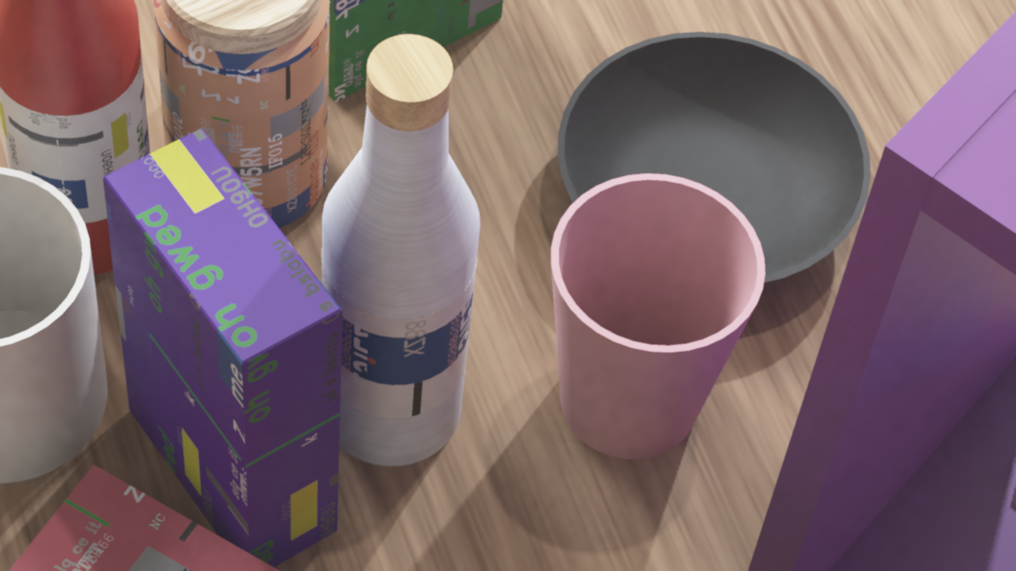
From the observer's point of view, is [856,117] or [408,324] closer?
[408,324]

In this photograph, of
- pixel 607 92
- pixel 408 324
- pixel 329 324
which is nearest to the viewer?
pixel 329 324

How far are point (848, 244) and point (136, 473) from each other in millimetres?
335

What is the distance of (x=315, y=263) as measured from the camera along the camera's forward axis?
1109 millimetres

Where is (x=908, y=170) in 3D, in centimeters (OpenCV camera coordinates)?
(11.9, -3.4, 74.7)

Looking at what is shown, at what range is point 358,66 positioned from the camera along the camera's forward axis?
1147 mm

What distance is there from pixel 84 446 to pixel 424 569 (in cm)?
15.2

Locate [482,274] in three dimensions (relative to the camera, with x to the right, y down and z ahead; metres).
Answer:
(-0.011, -0.005, 1.112)

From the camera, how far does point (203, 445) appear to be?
3.220 feet

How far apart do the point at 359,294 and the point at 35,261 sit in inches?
6.62

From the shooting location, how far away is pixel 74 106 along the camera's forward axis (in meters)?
0.998

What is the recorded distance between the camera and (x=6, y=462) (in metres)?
1.026

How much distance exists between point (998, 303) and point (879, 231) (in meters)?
0.208

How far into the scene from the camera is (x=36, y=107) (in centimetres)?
100.0

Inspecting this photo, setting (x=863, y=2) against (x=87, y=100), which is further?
(x=863, y=2)

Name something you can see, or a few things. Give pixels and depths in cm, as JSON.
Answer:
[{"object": "bowl", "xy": [725, 137], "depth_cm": 115.8}, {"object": "bottle", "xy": [402, 262], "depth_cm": 93.4}]

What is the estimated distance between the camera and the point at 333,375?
36.63 inches

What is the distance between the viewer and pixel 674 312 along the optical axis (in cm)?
107.1
